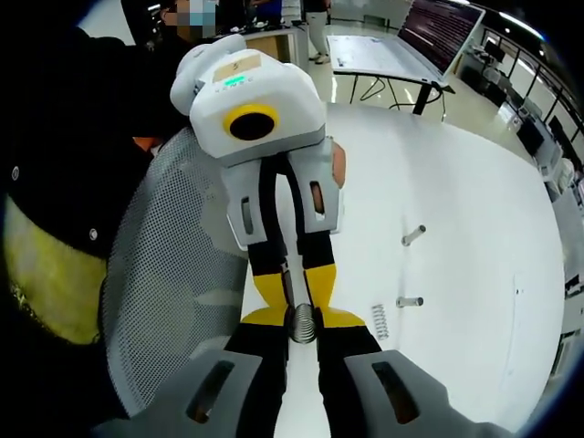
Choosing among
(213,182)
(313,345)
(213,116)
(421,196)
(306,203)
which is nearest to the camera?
(213,116)

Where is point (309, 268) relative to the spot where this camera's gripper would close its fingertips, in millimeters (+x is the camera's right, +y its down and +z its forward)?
(3, -31, 3)

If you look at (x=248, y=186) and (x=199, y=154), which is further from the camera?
(x=199, y=154)

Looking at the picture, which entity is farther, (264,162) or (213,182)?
(213,182)

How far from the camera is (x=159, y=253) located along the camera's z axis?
0.617 ft

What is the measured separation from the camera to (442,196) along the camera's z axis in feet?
1.003

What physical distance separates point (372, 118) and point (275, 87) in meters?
0.437

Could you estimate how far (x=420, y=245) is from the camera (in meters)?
0.273

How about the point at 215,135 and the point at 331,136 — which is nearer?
the point at 215,135

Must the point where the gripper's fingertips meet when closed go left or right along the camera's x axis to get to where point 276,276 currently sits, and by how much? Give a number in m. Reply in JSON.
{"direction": "left", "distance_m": 0.020}

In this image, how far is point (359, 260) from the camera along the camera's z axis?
0.274 meters

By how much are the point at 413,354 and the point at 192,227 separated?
0.371 metres

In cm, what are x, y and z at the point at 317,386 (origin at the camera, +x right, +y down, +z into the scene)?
(2.5, 23.3, 20.2)

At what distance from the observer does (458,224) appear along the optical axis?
279mm

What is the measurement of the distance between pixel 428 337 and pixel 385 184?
0.275m

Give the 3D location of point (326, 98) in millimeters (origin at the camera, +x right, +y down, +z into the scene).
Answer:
(273, -1277, 1670)

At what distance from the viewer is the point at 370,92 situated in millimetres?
1678

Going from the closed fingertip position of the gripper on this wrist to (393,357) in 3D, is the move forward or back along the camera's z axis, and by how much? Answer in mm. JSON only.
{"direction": "back", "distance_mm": 74}

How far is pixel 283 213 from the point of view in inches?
12.36

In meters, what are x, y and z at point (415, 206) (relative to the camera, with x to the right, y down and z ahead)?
(0.208, -0.029, 0.301)

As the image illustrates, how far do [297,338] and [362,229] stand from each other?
0.747 feet

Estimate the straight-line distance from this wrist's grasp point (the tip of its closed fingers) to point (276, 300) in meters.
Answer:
0.022

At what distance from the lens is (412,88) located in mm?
1792

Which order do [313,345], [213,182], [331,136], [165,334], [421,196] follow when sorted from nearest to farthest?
[165,334] < [313,345] < [213,182] < [421,196] < [331,136]

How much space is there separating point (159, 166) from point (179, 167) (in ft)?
0.093

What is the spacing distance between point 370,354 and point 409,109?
2094 millimetres

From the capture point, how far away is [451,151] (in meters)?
0.354
